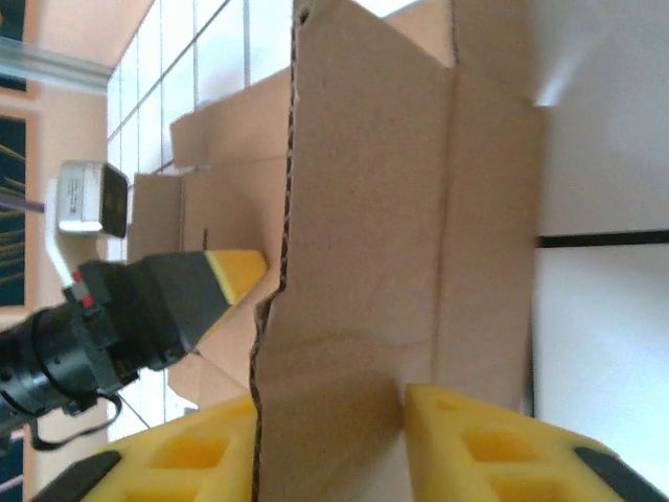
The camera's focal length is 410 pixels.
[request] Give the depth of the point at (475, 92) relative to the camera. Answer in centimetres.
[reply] About 10.8 cm.
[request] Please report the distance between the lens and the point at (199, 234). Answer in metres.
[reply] Close to 0.365 m.
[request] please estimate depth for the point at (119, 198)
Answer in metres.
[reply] The depth is 0.263 m.
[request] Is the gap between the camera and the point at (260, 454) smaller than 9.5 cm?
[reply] Yes.
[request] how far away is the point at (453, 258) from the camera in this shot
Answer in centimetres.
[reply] The depth is 10.7 cm.
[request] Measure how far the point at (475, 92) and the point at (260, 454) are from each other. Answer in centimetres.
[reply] 9.9 cm
